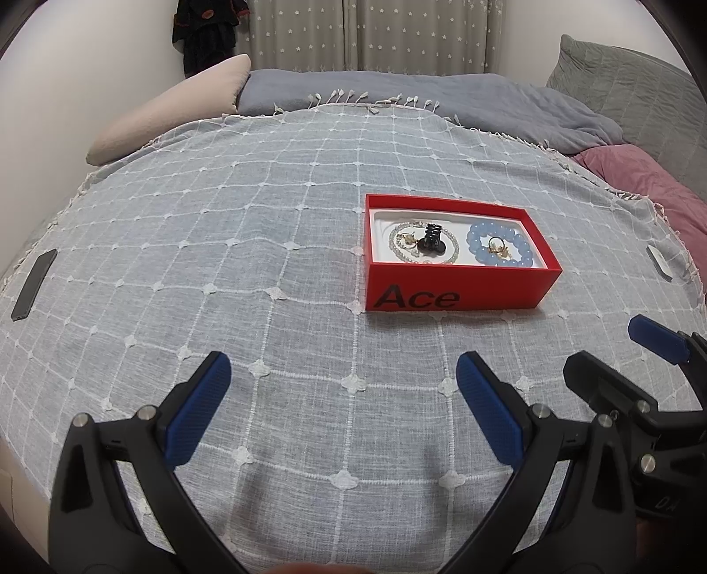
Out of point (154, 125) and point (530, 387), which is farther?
point (154, 125)

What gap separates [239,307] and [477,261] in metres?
0.216

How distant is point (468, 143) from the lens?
0.535 m

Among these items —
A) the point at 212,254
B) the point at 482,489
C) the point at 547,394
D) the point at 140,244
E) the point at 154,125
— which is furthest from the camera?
the point at 154,125

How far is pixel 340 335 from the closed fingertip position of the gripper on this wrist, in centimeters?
8.3

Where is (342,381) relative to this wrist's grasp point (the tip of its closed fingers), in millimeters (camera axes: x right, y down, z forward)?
(1, 39, 55)

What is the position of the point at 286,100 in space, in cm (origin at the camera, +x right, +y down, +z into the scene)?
(-16.5, -53.2, 67.4)

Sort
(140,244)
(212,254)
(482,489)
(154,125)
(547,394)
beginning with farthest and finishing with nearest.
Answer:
(154,125)
(140,244)
(212,254)
(547,394)
(482,489)

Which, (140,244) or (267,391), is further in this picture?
(140,244)

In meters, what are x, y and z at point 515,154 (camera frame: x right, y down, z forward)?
(0.415, -0.297, 0.506)

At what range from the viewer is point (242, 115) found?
2.314 feet

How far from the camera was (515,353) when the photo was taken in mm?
194

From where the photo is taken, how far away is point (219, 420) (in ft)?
0.534

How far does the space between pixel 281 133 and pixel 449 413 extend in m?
0.631

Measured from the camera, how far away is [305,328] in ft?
0.711

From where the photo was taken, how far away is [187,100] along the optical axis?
623mm

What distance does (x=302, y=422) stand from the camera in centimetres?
16.5

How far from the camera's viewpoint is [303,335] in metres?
0.212

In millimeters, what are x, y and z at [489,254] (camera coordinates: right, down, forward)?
(134, -21, 221)

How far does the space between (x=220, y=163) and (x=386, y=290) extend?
1.400 feet

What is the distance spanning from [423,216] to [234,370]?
219 mm

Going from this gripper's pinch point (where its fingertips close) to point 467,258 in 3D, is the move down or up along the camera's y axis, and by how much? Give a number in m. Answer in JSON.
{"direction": "up", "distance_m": 0.053}

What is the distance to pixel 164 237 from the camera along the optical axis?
307 mm

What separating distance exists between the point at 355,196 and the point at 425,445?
0.986 feet

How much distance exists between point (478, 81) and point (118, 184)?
57.08 inches

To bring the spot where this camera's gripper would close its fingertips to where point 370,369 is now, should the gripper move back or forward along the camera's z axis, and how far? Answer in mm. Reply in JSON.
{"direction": "forward", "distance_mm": 62}
